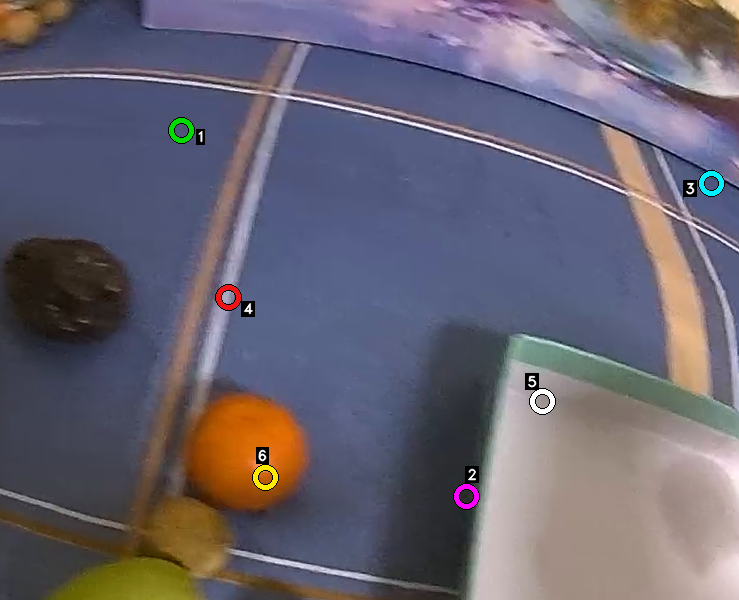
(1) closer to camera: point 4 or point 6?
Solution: point 6
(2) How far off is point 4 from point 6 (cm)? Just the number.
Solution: 7.8
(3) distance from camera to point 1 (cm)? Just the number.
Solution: 26.0
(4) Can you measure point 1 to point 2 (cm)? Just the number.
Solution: 20.3
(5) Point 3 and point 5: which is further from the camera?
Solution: point 3
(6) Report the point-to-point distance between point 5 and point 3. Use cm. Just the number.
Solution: 26.4
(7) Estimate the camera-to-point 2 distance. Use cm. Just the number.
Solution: 18.4
